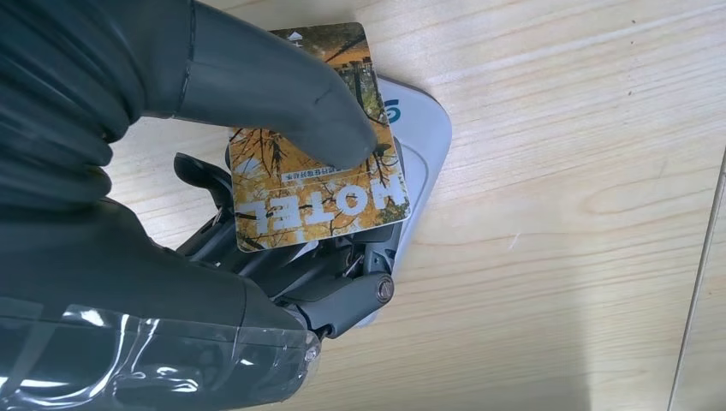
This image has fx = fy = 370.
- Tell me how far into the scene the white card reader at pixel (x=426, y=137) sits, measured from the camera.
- 18.0 cm, roughly.
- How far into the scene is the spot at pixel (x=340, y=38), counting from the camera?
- 14.5 cm, roughly.
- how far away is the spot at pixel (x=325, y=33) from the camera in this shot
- Maybe 14.5 cm.
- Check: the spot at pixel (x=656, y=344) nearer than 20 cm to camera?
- No.
